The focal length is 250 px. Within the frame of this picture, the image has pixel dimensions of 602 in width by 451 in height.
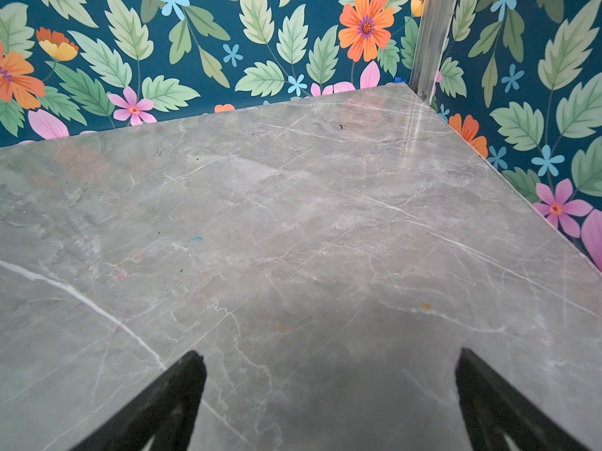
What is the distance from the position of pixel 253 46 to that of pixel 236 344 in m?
0.376

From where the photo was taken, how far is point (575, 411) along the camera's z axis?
129 mm

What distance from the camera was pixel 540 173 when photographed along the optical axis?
261 millimetres

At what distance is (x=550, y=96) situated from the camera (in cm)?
23.4

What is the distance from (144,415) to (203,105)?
0.431 m

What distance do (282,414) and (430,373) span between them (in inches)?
3.64

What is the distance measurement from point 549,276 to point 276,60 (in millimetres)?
414

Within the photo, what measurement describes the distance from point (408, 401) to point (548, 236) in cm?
18.1

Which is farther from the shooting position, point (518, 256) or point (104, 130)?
point (104, 130)

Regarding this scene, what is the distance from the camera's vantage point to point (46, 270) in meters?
0.245

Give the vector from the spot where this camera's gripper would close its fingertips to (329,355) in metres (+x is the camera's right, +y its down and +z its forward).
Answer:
(0.010, 0.033, 0.073)

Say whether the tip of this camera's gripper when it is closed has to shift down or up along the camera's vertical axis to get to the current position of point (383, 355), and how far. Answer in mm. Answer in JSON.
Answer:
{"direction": "down", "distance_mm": 32}

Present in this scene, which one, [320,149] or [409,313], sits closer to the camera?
[409,313]

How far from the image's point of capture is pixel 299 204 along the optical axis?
25.6 centimetres

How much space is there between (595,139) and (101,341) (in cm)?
44.0

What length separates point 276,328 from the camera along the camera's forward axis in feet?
0.604

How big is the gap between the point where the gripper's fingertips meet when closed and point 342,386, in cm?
7.8

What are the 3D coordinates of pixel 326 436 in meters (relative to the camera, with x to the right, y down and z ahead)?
(0.015, 0.110, 0.144)

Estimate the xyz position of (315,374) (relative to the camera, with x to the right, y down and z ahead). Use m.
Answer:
(0.010, 0.089, 0.163)

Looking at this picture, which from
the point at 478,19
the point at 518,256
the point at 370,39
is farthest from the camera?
the point at 370,39

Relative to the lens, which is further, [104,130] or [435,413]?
[104,130]

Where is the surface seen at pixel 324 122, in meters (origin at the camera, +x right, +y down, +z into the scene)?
(0.035, -0.135, 0.347)

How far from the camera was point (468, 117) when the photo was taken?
35.1 cm

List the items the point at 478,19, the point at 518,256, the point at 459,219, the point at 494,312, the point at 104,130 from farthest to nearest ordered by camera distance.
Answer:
the point at 104,130 → the point at 478,19 → the point at 459,219 → the point at 518,256 → the point at 494,312

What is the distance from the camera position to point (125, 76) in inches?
15.15

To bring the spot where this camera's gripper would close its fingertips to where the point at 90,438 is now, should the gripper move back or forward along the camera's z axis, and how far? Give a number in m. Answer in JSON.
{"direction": "back", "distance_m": 0.032}

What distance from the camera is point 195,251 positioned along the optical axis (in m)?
0.236
